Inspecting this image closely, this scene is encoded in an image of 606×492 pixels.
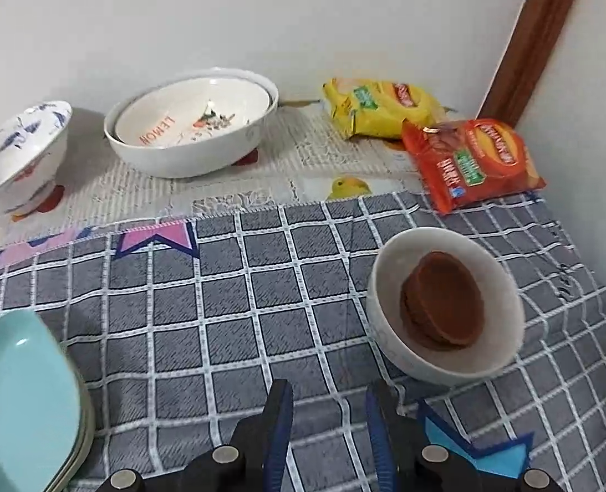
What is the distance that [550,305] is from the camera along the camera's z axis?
10.60 inches

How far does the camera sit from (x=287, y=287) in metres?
0.276

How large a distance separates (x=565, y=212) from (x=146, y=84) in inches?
27.12

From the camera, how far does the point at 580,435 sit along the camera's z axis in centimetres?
19.7

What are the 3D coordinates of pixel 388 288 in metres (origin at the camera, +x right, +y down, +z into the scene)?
(0.061, 0.030, 0.237)

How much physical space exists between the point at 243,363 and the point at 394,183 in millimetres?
251

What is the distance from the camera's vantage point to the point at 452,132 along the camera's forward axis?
1.142 feet

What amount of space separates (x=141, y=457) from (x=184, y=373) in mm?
71

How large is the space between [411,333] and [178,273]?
193 mm

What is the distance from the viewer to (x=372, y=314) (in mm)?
214

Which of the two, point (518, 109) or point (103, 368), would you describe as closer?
point (103, 368)

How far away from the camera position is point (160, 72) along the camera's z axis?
0.392 meters

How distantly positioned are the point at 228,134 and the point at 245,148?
1.54 inches

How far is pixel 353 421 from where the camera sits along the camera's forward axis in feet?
0.679

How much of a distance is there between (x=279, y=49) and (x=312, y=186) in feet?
0.767

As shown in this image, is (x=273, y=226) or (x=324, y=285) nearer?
(x=324, y=285)

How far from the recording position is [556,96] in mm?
436

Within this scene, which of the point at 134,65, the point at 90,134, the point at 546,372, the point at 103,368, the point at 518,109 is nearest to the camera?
the point at 103,368

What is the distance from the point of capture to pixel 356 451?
0.197m

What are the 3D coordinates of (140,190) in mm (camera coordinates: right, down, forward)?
(-178, -67, 343)

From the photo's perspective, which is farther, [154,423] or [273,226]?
[273,226]

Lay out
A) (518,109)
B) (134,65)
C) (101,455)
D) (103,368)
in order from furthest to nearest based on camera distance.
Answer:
(518,109) → (134,65) → (103,368) → (101,455)

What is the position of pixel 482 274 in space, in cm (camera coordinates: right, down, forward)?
(14.5, 1.9, 24.9)
